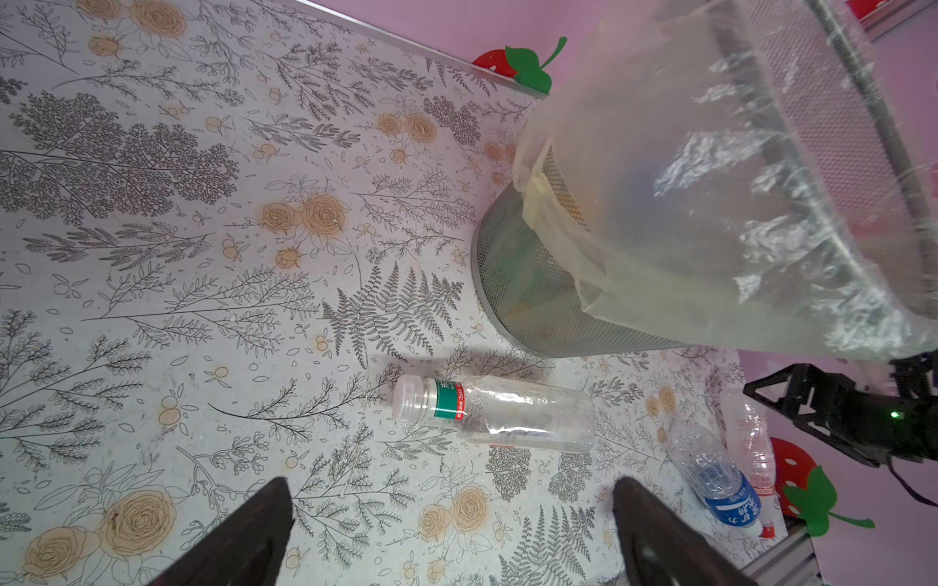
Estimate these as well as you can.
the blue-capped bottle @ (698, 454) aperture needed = 5.9 centimetres.
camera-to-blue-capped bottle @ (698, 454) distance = 44.2 centimetres.
